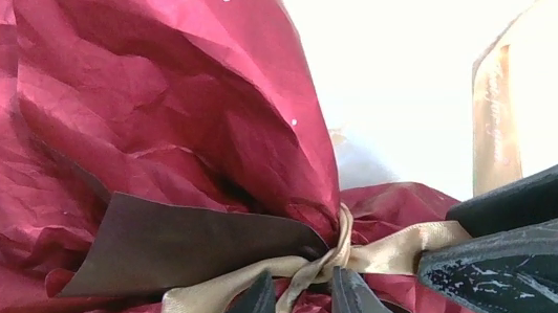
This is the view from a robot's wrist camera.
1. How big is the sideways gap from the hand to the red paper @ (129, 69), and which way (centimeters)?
5 cm to the left
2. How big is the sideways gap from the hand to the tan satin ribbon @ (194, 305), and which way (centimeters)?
3 cm to the left
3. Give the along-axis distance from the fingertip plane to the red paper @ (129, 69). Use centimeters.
About 4 cm
